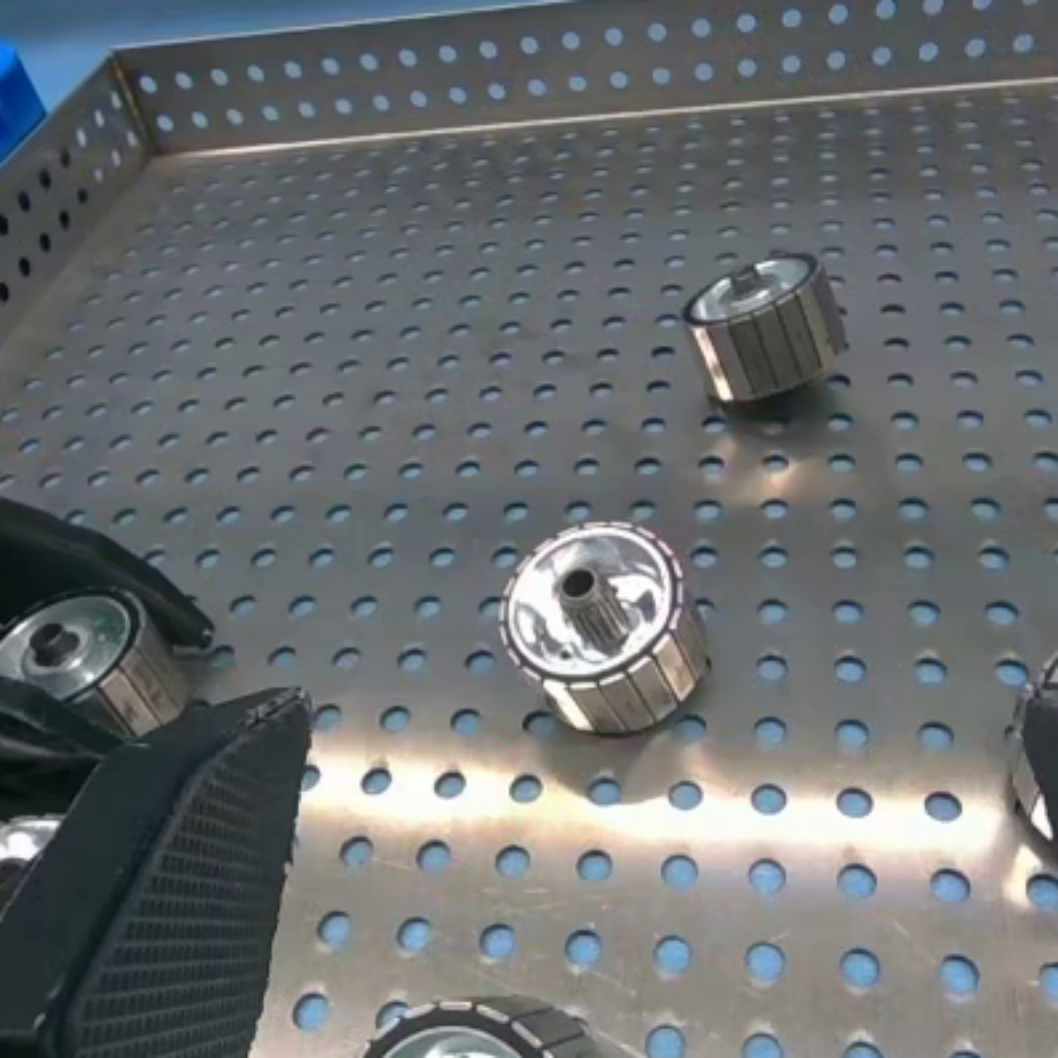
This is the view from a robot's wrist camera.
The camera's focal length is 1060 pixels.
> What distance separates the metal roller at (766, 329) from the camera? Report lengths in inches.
10.2 inches
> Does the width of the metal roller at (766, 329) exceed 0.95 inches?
Yes
